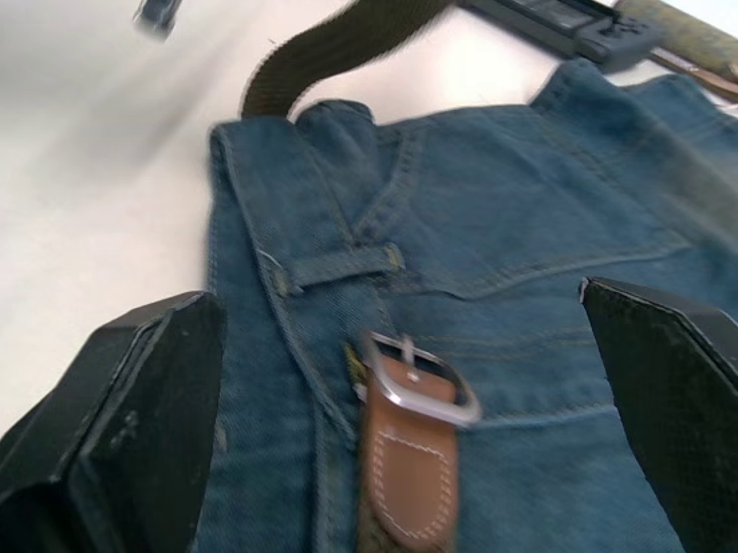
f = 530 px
more distant: the point at (129, 347) or the point at (691, 35)	point at (691, 35)
closer to viewer the point at (663, 26) vs the point at (310, 252)	point at (310, 252)
camera depth of the point at (237, 344) (centimetres)	18.9
range to the point at (350, 113) (centimetres)	29.5
the point at (264, 110) z distance from camera (centimetres)	27.8
